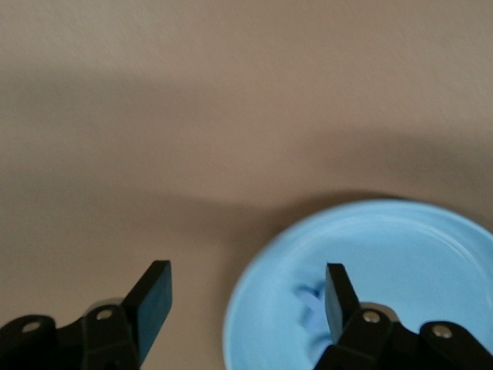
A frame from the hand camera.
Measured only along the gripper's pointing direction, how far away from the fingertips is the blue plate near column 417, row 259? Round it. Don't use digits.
seven centimetres
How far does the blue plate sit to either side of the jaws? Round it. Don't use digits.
eleven centimetres right
